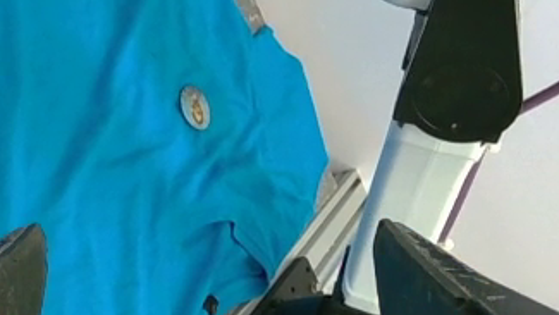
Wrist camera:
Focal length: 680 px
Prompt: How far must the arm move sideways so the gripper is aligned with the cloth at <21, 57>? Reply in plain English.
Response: The lateral shift required before the jaws line up with the cloth at <21, 57> is 0.141 m to the left.

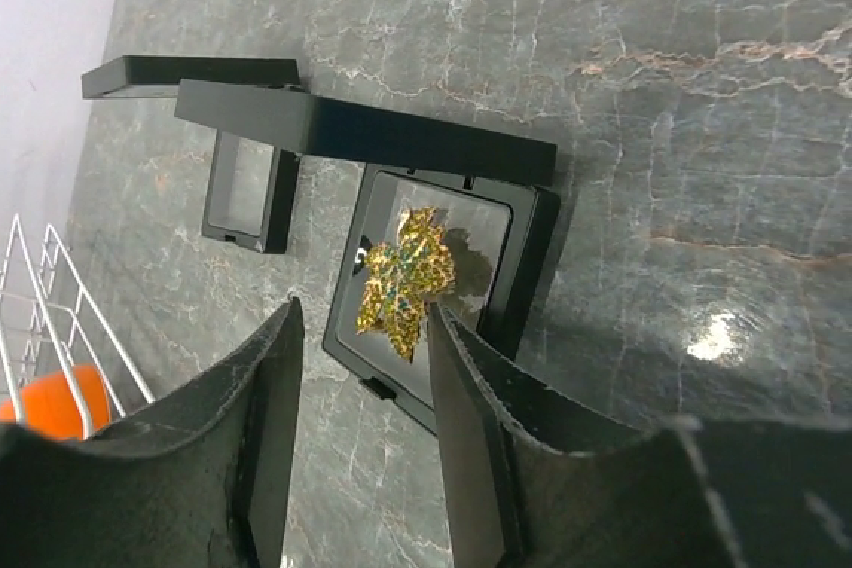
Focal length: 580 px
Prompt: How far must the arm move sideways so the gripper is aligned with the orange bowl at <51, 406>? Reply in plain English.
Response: The lateral shift required before the jaws line up with the orange bowl at <51, 406> is 0.181 m to the left.

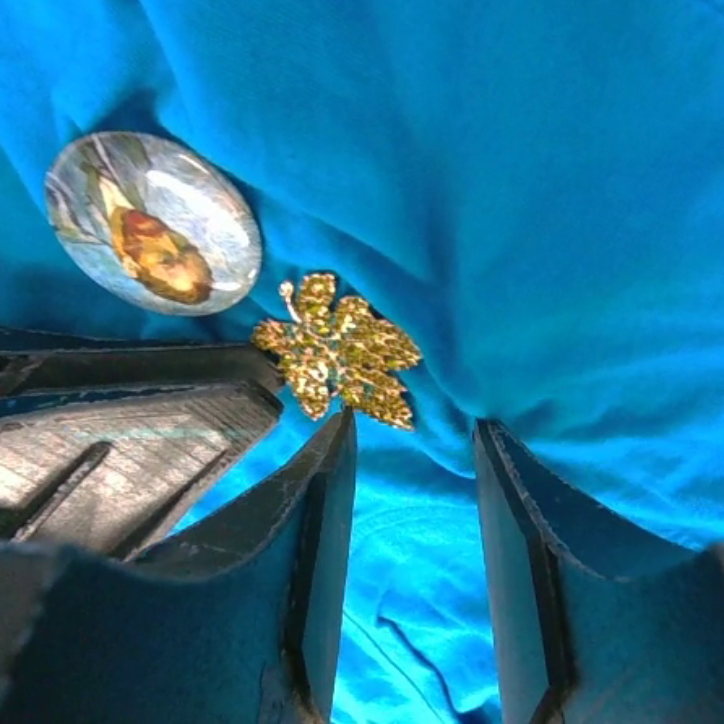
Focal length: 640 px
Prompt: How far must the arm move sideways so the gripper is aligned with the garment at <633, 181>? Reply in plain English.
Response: The lateral shift required before the jaws line up with the garment at <633, 181> is 0.035 m to the right.

